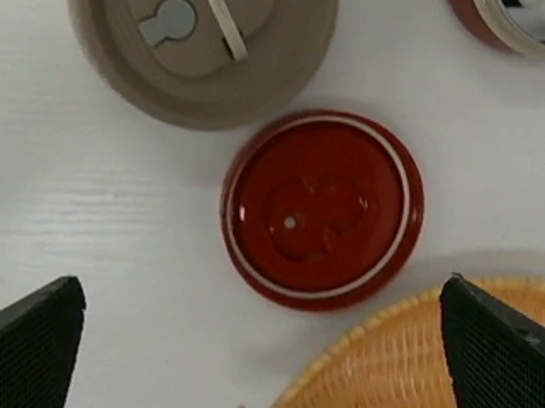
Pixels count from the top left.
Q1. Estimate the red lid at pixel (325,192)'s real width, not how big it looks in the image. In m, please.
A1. 0.118 m

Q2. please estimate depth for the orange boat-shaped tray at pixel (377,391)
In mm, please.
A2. 416 mm

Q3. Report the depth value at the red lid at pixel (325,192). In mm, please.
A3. 380 mm

